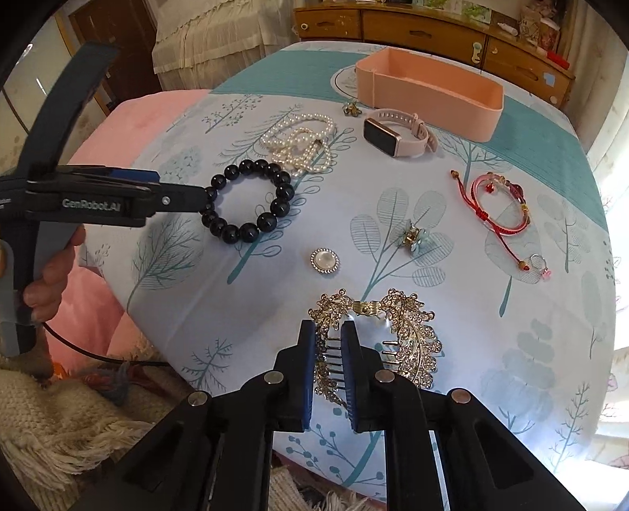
From the lens, the tree-print tablecloth seen at column 517, row 335 is about 120 millimetres away.
The distance from the point at column 422, row 298 to the gold rhinestone hair comb seen at column 408, row 335 is 27 millimetres.
Relative to the camera, the gold rhinestone hair comb seen at column 408, row 335 sits at a depth of 132 millimetres.
Straight-line distance, the tree-print tablecloth seen at column 517, row 335 to the point at column 149, row 194: 244 millimetres.
From the viewpoint of this photo, the point at column 149, row 194 is 112 millimetres away.
Along the camera's viewing axis, the point at column 117, row 241 is 223 millimetres out.
